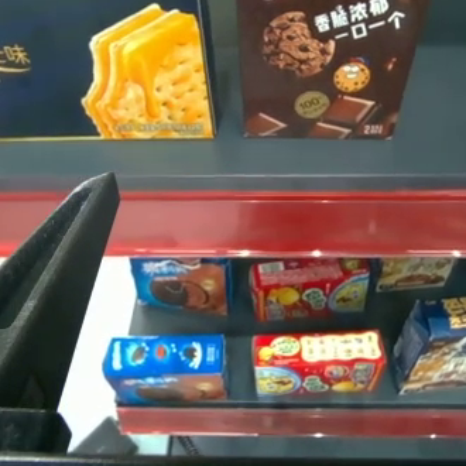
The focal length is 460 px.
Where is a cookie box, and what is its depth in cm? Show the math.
Pixel: (161, 369)
Edge pixels: (103, 370), (223, 368)
Size in the image = √((223 - 103)² + (370 - 368)²) = 120 px
Real size ≈ 13.9 cm
Distance from the camera = focal length × real size / size in the image = 460 × 13.9 / 120 = 53.3 cm
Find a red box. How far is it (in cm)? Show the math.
Pixel: (302, 287)
Edge pixels: (252, 291), (367, 284)
Size in the image = √((367 - 252)² + (291 - 284)²) = 115 px
Real size ≈ 15.4 cm
Distance from the camera = focal length × real size / size in the image = 460 × 15.4 / 115 = 61.6 cm
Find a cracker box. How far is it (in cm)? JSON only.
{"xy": [57, 47], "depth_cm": 25.1}
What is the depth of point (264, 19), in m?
0.237
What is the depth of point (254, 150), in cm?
28.3
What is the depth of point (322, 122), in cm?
28.1
